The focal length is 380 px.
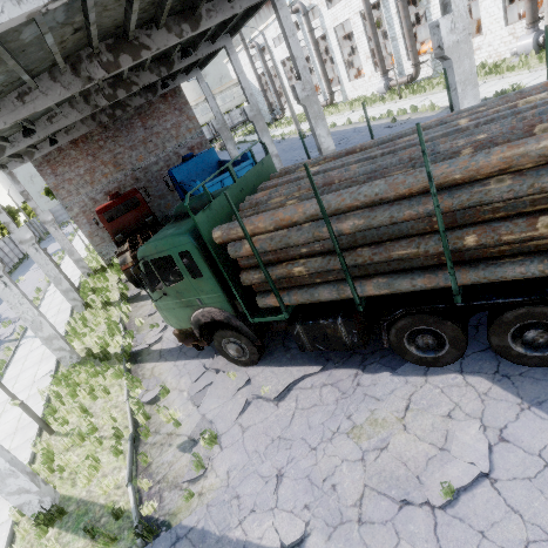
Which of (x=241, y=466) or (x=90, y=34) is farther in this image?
(x=90, y=34)

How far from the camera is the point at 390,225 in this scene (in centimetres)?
561

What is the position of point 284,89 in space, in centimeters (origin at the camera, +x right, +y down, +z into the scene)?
(92, -1690, 3659)

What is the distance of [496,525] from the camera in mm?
4342

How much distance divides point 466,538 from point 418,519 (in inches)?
22.7

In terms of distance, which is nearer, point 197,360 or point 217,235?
point 217,235

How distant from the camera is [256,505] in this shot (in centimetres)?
579

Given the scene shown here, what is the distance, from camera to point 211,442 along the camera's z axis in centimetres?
729

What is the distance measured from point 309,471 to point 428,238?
4.11 metres

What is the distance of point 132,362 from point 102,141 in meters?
18.1

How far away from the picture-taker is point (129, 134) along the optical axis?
82.4ft

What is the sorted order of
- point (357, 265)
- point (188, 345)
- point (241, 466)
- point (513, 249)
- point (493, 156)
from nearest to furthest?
1. point (493, 156)
2. point (513, 249)
3. point (357, 265)
4. point (241, 466)
5. point (188, 345)

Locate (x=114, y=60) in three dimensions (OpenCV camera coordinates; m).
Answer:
(-5.00, -6.60, 12.24)

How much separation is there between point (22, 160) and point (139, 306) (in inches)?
539

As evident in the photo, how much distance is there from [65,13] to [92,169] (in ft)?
56.7

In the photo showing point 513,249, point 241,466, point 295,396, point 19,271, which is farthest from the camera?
point 19,271

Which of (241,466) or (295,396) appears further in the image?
(295,396)

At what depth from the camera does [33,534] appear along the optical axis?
722 cm

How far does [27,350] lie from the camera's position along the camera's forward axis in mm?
17777

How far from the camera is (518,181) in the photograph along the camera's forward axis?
4.51 m

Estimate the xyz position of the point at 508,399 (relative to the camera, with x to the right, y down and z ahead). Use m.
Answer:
(3.58, 1.94, 5.69)

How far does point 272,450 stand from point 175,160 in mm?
23756

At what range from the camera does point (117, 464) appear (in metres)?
8.03
